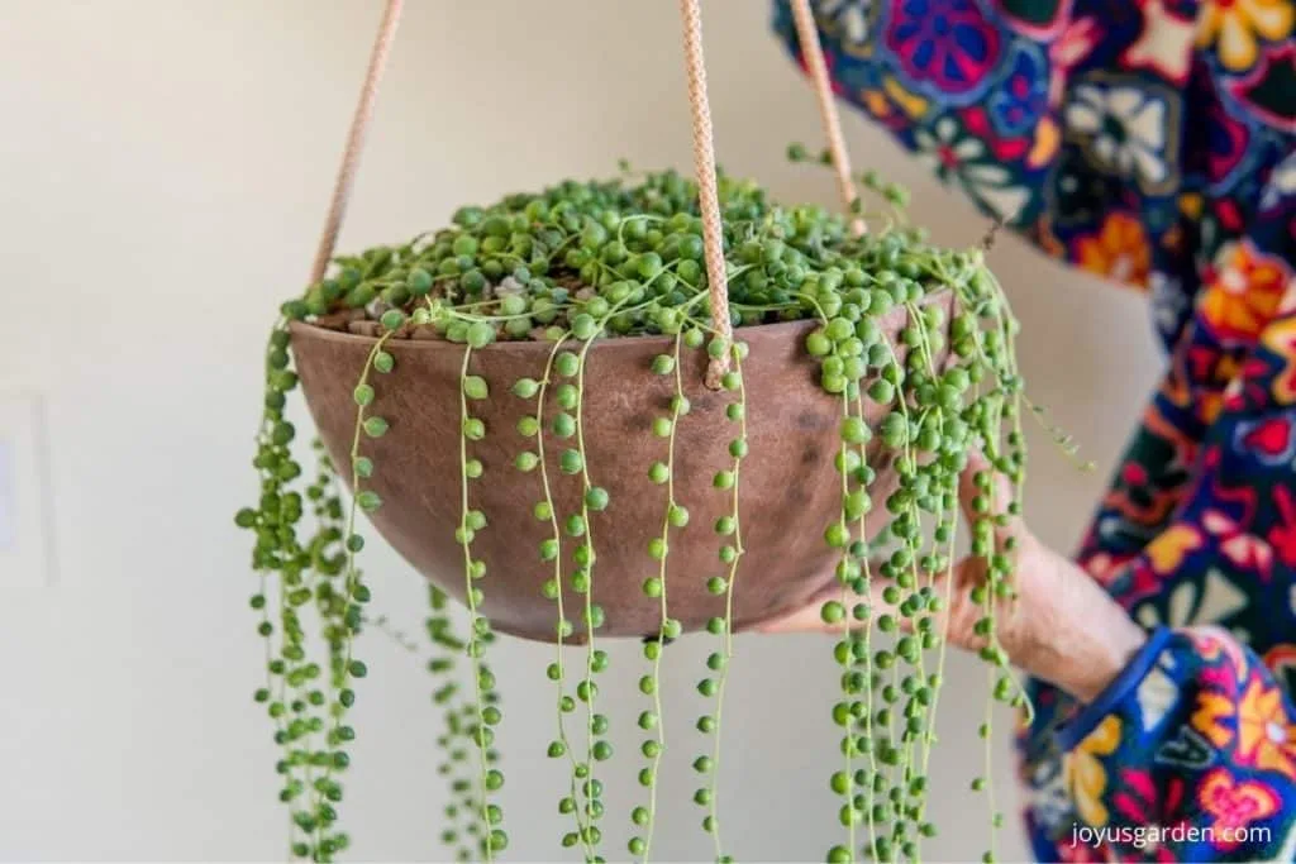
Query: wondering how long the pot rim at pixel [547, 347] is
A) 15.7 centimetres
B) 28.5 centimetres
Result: B
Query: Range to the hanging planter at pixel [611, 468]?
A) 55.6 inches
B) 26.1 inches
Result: B
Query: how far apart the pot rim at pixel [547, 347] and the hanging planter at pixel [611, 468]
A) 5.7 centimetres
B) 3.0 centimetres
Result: A
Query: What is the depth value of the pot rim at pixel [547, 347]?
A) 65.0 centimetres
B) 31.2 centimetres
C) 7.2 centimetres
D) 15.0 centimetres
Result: A
